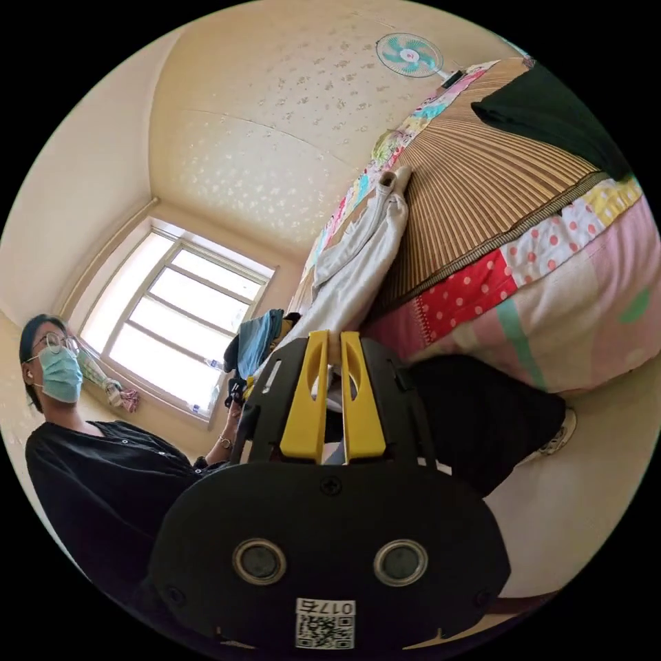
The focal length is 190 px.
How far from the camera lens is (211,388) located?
1.628 metres

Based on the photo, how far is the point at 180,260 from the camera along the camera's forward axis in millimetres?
1841

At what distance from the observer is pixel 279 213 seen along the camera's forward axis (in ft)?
5.748

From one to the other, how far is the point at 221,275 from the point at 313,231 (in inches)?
47.77

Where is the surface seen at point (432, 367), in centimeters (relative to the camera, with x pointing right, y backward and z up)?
(12.2, -20.9, -3.4)

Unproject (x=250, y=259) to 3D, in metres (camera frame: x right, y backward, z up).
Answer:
(-0.918, -2.033, 0.912)

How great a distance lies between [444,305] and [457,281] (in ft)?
0.092

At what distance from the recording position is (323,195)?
150.4cm

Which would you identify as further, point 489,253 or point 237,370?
point 237,370

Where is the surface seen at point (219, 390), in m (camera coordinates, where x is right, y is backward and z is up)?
(-1.009, -1.574, -0.471)

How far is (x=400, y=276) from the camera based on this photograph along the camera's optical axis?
256 mm

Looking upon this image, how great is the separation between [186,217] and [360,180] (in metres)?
2.151

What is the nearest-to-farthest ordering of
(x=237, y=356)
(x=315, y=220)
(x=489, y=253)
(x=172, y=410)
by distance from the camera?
(x=489, y=253), (x=237, y=356), (x=172, y=410), (x=315, y=220)

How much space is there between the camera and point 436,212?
9.16 inches

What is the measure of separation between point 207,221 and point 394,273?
2.665 meters

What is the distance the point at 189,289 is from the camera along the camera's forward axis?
5.963 feet

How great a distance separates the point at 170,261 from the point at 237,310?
1.115 m

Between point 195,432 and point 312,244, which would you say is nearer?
point 195,432

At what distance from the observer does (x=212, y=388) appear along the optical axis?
5.351 ft

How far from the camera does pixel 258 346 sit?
30.81 inches

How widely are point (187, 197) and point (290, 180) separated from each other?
4.606 ft

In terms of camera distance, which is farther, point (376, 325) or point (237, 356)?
point (237, 356)

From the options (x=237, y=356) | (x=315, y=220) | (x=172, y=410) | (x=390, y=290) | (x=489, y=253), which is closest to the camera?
(x=489, y=253)
